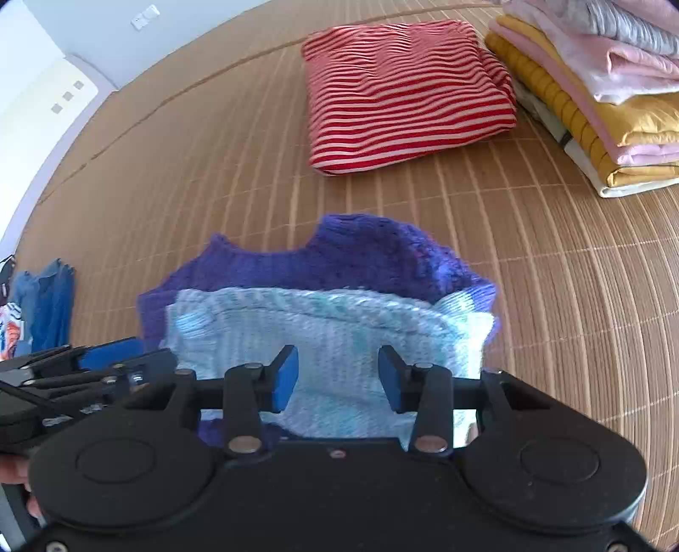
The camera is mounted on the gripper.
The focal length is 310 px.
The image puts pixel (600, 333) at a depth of 15.9 centimeters.
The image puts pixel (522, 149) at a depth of 23.5 centimeters.
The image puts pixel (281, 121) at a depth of 36.7 centimeters.
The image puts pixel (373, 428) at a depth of 16.8 centimeters.
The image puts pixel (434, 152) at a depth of 26.2 centimeters.
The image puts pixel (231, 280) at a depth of 25.0 centimeters.
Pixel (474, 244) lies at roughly 21.7 centimeters from the camera.
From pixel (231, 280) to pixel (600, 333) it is 28.6 centimeters.
